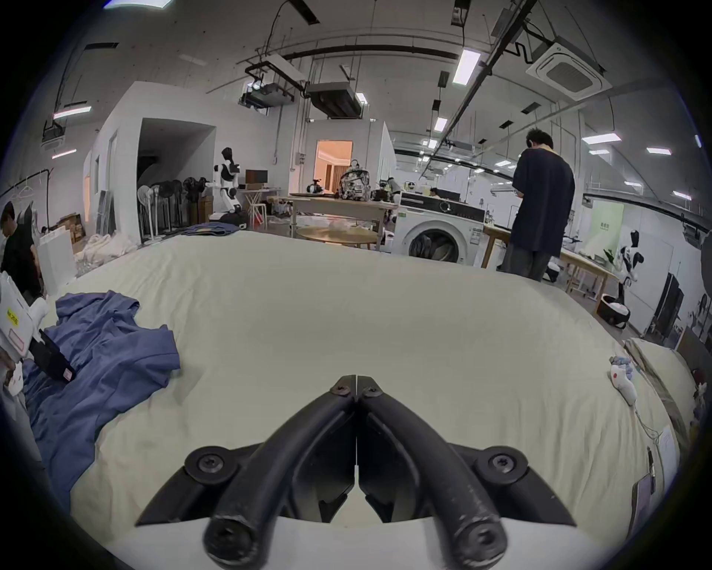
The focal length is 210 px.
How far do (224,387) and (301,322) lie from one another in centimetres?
18.6

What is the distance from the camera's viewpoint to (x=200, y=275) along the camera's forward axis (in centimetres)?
48.0

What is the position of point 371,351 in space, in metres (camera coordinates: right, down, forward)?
(0.026, 0.110, 0.336)

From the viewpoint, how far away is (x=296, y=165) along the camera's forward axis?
5.433m

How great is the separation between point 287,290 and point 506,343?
51.4 centimetres

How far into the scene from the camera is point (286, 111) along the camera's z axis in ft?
14.852

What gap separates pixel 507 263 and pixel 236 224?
12.579 feet

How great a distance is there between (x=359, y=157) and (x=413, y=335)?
6.344 metres

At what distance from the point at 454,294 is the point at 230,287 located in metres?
0.602

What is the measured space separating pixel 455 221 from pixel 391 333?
1137 mm

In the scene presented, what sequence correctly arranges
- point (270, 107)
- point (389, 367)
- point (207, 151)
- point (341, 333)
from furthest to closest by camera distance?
point (270, 107) > point (207, 151) > point (341, 333) > point (389, 367)

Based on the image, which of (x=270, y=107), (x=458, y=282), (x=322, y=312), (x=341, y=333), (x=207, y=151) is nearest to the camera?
(x=341, y=333)

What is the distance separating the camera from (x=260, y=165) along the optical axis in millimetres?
4910

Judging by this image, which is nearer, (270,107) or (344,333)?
(344,333)

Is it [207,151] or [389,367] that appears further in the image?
[207,151]

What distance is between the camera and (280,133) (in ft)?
15.846

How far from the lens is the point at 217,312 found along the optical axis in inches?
14.31

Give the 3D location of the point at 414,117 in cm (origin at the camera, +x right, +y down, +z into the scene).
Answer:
(240.1, -680.9, 660.6)

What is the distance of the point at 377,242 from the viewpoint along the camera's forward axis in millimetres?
1685

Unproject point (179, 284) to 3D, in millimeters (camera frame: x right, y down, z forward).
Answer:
(-455, -1, 419)

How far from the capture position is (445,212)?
1220 millimetres

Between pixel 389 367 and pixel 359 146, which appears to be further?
pixel 359 146

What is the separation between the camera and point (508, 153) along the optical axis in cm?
586.8
